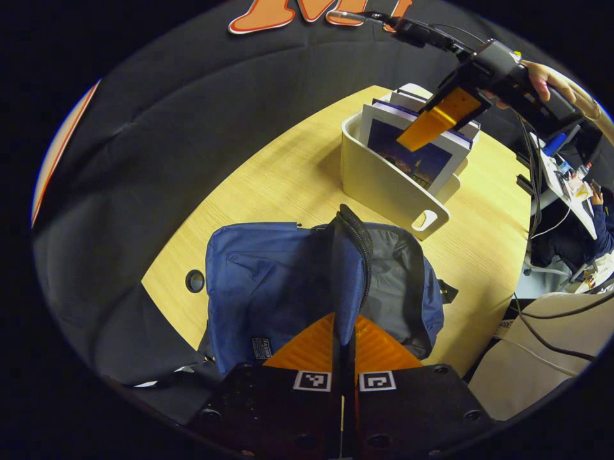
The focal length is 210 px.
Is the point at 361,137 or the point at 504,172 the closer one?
the point at 361,137

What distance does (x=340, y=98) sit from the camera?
601 mm

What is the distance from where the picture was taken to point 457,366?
25.5cm

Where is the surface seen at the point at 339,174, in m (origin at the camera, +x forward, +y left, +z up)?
(0.475, -0.077, 0.153)

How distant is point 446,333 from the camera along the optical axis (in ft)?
0.97

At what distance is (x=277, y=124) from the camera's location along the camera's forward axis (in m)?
0.48

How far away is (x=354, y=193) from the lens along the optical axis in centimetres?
41.9

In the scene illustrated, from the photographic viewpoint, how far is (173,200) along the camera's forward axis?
368mm

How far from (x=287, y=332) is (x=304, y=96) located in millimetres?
612

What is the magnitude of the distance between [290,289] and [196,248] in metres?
0.28

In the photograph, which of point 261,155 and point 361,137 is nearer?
point 361,137

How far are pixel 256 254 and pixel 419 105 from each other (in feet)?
1.28

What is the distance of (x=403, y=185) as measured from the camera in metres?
0.28

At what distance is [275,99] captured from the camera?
0.38 meters

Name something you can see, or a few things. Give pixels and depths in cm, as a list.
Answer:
- blue fabric schoolbag (260, 280): 30.5 cm

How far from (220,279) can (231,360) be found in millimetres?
150

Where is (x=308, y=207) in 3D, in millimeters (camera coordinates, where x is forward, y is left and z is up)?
(448, -3, 57)
